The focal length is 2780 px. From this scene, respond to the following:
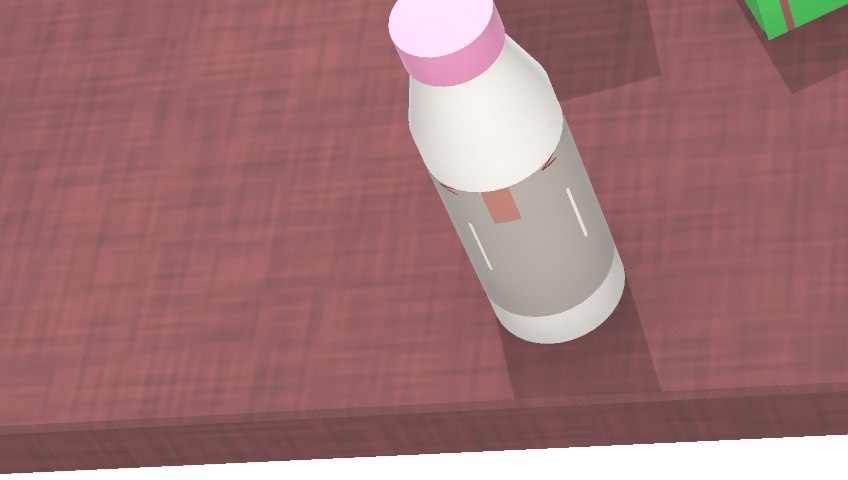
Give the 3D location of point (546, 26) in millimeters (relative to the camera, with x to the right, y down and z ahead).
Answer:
(41, -72, 933)

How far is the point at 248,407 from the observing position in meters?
0.875

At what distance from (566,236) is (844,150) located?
4.12 inches

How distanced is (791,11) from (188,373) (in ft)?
0.742

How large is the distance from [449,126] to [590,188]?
6.7 cm

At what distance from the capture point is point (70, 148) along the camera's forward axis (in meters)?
0.964

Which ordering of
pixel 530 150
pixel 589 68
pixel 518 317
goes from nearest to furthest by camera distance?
pixel 530 150 → pixel 518 317 → pixel 589 68

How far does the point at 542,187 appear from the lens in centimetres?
80.0

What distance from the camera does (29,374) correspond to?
2.982ft

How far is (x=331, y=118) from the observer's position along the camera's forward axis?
937 mm

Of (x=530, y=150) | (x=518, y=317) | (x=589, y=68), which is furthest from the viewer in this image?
(x=589, y=68)

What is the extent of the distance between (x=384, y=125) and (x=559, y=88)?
0.198 feet

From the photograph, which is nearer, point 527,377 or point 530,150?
point 530,150

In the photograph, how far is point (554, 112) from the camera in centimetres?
79.4

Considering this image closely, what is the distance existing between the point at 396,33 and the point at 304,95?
0.183m

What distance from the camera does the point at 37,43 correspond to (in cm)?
99.9

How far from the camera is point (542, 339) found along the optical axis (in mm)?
855

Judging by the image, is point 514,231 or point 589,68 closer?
point 514,231

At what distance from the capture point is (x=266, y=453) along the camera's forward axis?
2.918 ft

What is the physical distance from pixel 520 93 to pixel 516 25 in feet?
0.529

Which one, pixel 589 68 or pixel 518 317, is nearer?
pixel 518 317

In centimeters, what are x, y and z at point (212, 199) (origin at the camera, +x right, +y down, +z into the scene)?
(-7.1, -1.4, 93.1)

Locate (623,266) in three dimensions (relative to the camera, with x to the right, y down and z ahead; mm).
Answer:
(62, 8, 865)
